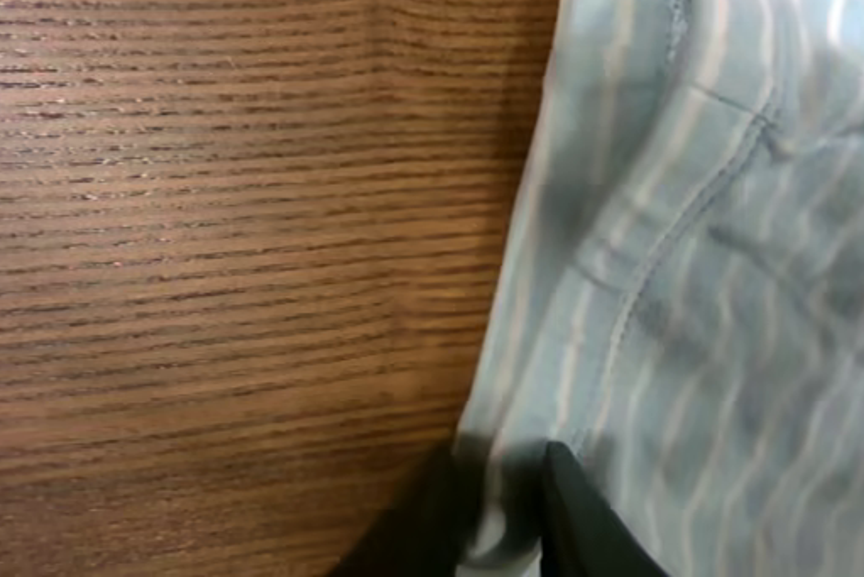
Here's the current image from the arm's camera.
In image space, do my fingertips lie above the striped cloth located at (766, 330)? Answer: No.
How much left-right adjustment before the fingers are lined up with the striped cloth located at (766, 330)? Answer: Something like 0.055 m right.
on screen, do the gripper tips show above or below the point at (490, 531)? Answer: In the image, the gripper tips are above the point at (490, 531).
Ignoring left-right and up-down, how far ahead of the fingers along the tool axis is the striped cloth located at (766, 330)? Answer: 0.025 m or so.
